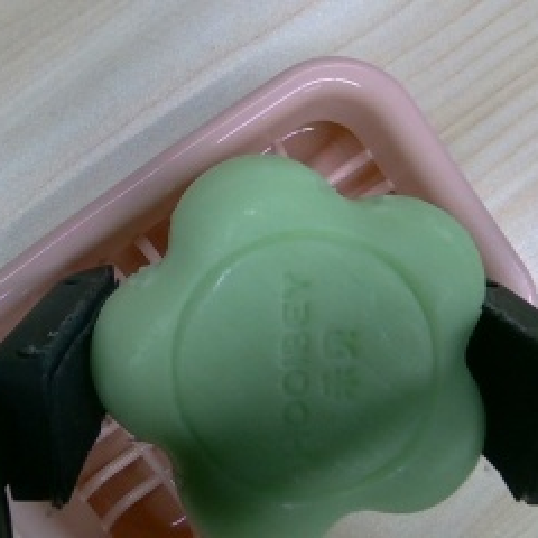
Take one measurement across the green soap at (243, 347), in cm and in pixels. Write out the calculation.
Physical size ≈ 5.7 cm
Edge pixels: (93, 347), (465, 347)
Size in pixels = 465 − 93 = 372 px
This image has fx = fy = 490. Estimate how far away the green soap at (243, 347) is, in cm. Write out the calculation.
Depth = focal length × physical size / size in pixels = 490 × 5.7 / 372 = 7.5 cm
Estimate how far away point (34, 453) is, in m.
0.07
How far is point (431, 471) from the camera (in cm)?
7.4
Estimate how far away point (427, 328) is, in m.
0.07
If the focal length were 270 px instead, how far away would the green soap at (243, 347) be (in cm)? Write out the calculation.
Depth = focal length × physical size / size in pixels = 270 × 5.7 / 372 = 4.1 cm
